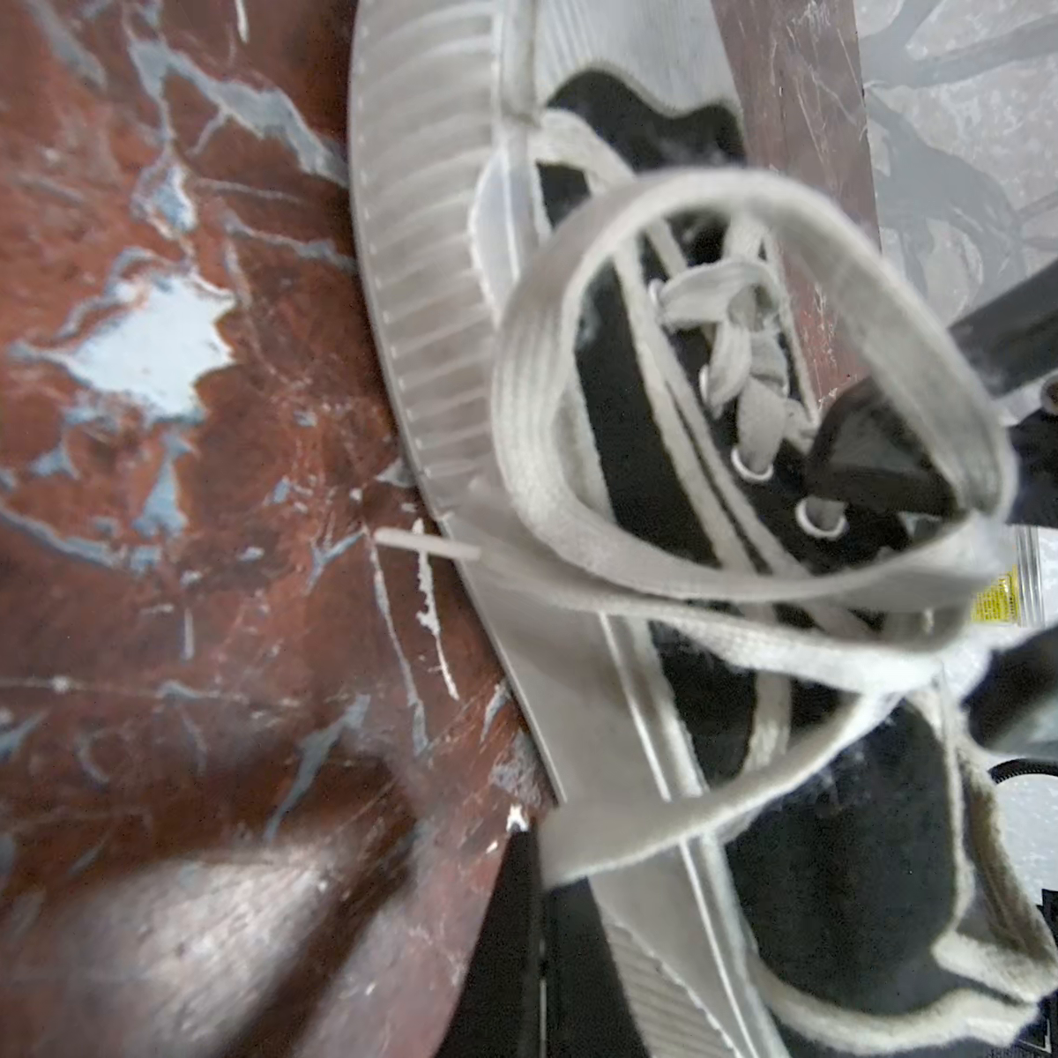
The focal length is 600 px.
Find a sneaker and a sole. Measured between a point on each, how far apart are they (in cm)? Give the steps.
Sneaker: at (719, 622), depth ~ 7.9 cm
Sole: at (443, 56), depth ~ 8.1 cm
Difference in the image plane ~ 8.1 cm
Depth difference = 8.1 - 7.9 = 0.2 cm
Distance = sqrt(difference in the image plane**2 + depth difference**2) = sqrt(8.1**2 + 0.2**2) = 8.1 cm
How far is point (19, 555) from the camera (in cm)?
6.4
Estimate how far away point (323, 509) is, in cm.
9.2
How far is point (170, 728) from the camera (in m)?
0.07
